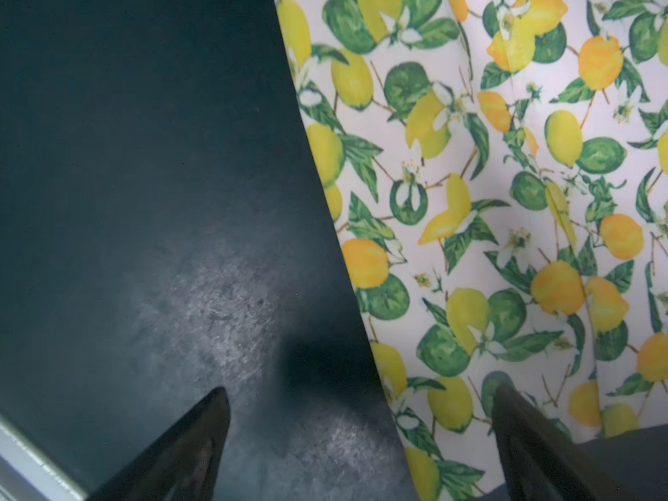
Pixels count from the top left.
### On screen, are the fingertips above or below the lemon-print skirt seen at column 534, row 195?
In the photo, the fingertips are below the lemon-print skirt seen at column 534, row 195.

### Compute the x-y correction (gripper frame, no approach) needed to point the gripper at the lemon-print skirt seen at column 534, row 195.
It's 0.085 meters to the right and 0.046 meters up in the gripper's frame.

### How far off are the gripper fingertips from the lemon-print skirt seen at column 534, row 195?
Estimated at 0.118 meters.

